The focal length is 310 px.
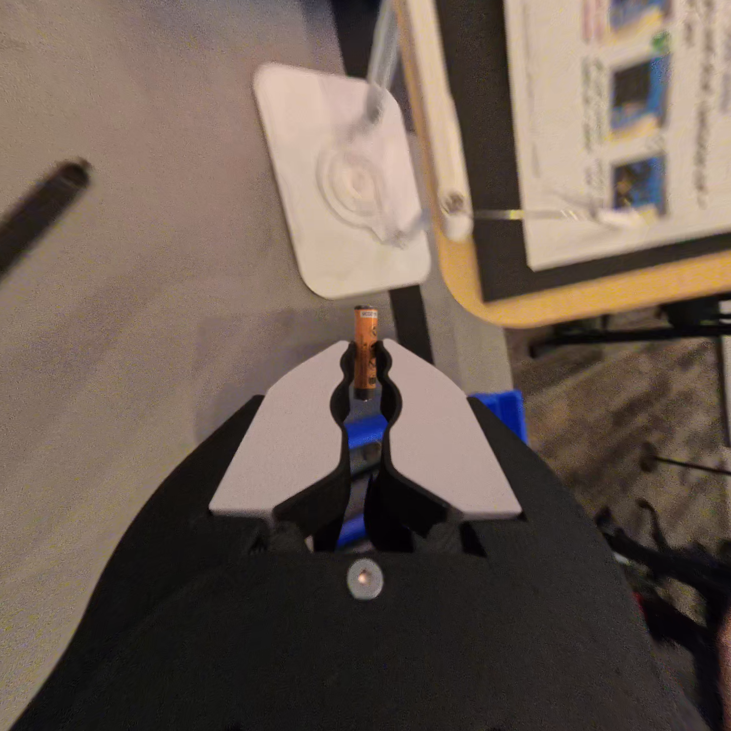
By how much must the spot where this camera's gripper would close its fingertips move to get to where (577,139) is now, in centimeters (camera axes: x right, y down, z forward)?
(10.9, -10.8, 1.4)

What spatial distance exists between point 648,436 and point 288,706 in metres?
3.277

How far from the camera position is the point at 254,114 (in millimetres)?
286

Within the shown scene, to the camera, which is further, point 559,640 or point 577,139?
point 577,139

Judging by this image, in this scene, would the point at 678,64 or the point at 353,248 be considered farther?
the point at 353,248

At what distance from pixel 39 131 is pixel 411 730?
1.195 feet

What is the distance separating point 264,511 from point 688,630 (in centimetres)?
264.1

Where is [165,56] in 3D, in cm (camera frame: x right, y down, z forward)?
(-16.5, -25.5, 25.4)

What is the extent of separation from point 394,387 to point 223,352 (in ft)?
0.728

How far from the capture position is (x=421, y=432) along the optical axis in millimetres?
82

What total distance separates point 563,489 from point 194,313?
0.921 ft

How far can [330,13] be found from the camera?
0.323 metres

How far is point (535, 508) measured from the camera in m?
0.064

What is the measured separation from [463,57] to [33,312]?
0.317 metres

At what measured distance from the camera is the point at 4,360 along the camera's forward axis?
0.683 feet

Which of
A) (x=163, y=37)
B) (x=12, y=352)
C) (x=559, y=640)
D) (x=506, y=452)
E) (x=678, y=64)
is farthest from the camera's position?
(x=163, y=37)

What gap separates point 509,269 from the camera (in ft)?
0.592

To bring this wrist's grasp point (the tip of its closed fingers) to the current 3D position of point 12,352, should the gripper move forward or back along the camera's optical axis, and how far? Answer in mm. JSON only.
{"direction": "forward", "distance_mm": 66}

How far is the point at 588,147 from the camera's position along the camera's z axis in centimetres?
15.8

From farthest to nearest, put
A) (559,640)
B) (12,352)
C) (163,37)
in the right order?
(163,37), (12,352), (559,640)

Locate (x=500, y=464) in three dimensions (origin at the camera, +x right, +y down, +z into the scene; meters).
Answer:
(0.033, 0.024, 0.074)

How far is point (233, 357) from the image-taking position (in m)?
0.276

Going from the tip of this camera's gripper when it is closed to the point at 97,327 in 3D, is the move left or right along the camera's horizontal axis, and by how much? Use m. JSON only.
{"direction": "left", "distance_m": 0.202}

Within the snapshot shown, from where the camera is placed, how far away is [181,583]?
52mm

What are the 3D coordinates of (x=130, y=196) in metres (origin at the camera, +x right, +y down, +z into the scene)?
(-0.185, -0.133, 0.242)

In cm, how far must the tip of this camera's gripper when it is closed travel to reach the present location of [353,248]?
22.0

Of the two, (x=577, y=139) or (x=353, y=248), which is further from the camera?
(x=353, y=248)
